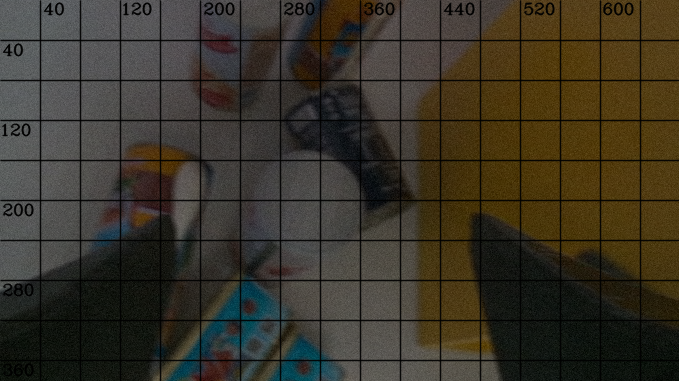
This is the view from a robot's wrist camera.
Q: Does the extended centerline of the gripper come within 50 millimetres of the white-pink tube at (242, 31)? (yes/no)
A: No
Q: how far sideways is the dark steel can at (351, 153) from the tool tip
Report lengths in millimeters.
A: Right: 20 millimetres
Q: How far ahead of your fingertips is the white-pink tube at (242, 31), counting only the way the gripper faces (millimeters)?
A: 208 millimetres
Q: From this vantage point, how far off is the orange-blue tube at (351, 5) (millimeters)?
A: 373 millimetres
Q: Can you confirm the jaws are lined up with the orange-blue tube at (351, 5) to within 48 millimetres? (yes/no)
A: No
